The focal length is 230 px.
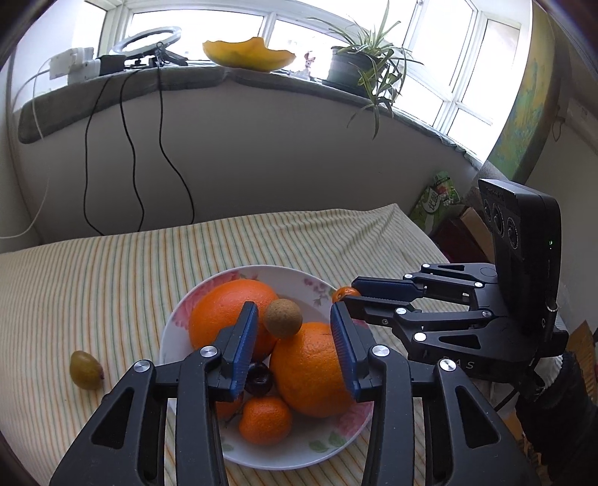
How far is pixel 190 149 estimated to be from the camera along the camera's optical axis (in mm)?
351

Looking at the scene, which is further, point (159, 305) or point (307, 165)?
point (307, 165)

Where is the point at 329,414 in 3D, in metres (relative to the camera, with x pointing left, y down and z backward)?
(-0.023, 0.110, -0.121)

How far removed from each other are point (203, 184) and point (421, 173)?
0.684 meters

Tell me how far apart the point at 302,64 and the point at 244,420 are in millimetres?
1206

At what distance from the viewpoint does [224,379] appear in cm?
6.8

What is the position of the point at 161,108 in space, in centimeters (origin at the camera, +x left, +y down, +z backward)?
(21.1, -22.1, -27.1)

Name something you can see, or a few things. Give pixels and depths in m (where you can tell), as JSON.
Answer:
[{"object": "brown fruit", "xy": [283, 318], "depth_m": 0.114}, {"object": "plate", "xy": [262, 454]}, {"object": "striped cloth", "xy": [93, 292]}, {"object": "green fruit", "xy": [86, 369]}]

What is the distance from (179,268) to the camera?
0.228m

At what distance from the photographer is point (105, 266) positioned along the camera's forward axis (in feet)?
0.638

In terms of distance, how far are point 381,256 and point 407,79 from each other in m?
1.570

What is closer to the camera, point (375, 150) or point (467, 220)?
point (375, 150)

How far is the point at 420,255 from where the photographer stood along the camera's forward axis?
1.174 ft

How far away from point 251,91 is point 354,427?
0.464 metres

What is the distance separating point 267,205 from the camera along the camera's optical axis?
1.727 ft

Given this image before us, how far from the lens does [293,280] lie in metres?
0.222

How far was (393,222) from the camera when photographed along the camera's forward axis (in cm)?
40.6

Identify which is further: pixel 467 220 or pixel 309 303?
pixel 467 220
